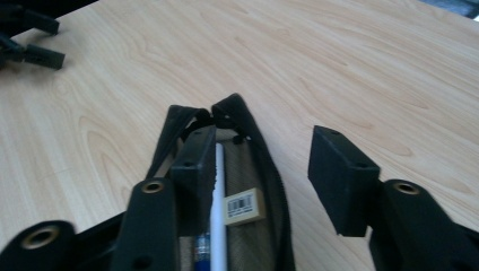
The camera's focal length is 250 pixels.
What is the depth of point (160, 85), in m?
0.30
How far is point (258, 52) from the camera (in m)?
0.33
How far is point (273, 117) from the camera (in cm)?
26.3
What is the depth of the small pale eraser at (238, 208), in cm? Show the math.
Physical size ≈ 3.3 cm
Edges: (224, 212), (264, 202)
Size in pixels = √((264 − 224)² + (212 − 202)²) = 41 px
Depth = focal length × physical size / size in pixels = 250 × 3.3 / 41 = 20.1 cm
